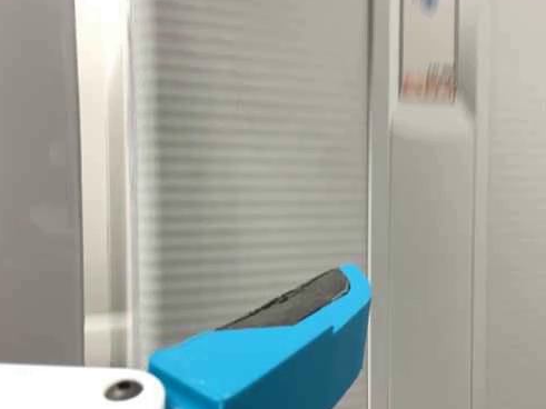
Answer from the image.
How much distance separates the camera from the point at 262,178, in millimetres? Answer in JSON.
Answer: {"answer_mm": 220}
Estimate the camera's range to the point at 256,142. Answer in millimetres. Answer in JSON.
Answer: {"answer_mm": 219}
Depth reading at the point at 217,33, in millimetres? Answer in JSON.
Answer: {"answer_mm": 213}
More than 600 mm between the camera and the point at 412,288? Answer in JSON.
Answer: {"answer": false}
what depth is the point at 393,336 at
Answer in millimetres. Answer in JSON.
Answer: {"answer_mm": 241}
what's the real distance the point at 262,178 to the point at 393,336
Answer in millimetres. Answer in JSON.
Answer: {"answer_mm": 100}
